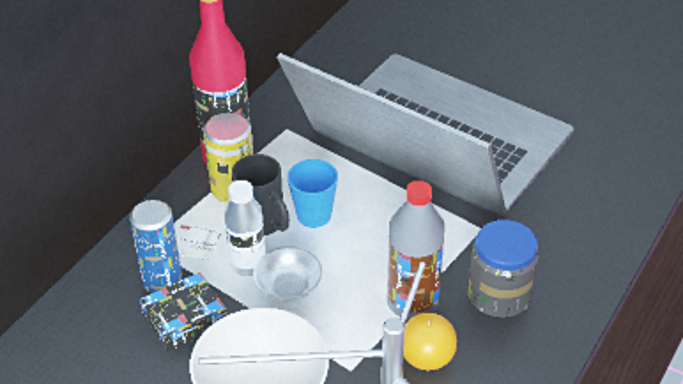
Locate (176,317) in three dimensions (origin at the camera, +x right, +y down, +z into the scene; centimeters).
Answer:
(-21.1, 16.0, 139.6)

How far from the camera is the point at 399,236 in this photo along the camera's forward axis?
4.376ft

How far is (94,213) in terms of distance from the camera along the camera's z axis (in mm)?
1916

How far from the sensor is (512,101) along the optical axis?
67.84 inches

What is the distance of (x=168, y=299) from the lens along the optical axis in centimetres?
141.7

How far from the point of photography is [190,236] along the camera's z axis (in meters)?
1.535

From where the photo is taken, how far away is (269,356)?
3.461ft

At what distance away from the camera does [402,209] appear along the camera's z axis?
1331 mm

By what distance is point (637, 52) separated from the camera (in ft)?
6.003

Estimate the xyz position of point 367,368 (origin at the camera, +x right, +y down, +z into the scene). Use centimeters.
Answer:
(3.2, 22.2, 137.3)

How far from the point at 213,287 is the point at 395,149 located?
0.326 meters

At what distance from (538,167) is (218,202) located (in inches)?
18.55

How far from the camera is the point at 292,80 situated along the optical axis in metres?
1.554

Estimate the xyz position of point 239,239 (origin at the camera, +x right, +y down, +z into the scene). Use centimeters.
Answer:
(-13.3, 6.2, 143.2)

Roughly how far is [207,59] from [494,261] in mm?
476
